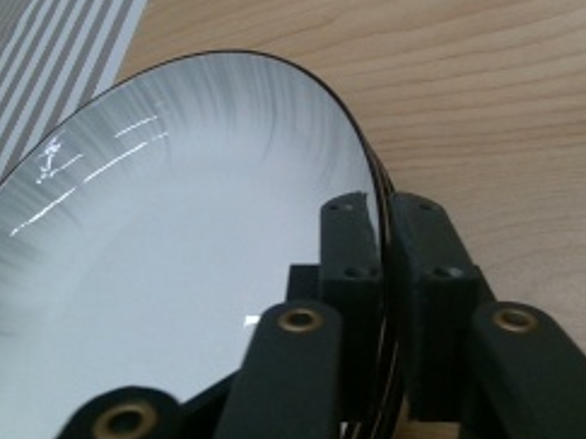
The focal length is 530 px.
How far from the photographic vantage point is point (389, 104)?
0.193m

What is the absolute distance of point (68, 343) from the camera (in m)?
0.201

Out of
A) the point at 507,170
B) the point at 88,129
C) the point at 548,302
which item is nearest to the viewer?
the point at 548,302

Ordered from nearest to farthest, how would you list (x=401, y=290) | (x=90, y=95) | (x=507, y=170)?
(x=401, y=290), (x=507, y=170), (x=90, y=95)

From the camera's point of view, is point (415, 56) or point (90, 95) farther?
point (90, 95)

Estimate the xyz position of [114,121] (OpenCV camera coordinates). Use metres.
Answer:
(-0.067, -0.037, 0.204)

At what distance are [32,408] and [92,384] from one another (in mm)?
24

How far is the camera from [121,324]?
19.4 cm

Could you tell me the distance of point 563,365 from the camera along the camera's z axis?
0.060 m

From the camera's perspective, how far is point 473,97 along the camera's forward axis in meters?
0.175

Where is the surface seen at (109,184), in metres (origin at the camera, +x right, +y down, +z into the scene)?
(-0.071, -0.014, 0.212)

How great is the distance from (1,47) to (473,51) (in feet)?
1.250

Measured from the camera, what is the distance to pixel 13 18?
0.438m

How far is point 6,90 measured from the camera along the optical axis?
0.376 metres

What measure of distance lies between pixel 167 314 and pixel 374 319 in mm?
122

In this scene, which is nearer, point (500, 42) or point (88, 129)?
point (500, 42)

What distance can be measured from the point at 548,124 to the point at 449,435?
0.096 metres

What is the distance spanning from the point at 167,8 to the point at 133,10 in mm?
33

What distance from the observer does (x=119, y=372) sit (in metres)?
0.186

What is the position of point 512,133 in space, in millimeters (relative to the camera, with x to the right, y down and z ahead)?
(70, -27, 161)

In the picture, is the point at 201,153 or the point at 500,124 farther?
the point at 201,153

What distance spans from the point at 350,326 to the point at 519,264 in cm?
8.4

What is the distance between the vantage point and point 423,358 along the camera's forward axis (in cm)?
7.6
